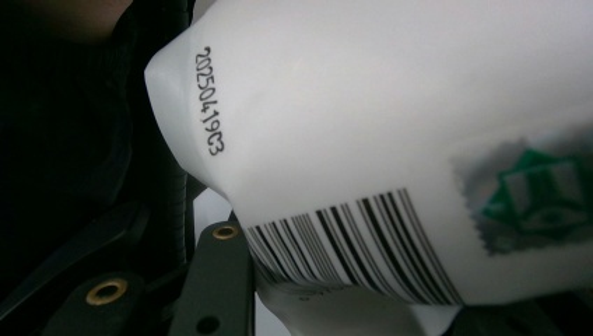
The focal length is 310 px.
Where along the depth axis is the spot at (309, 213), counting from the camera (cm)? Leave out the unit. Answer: 6.1
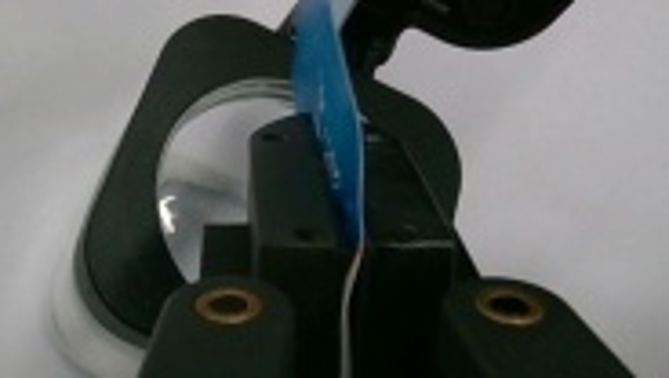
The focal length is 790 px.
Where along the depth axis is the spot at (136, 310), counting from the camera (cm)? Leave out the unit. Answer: 14.3
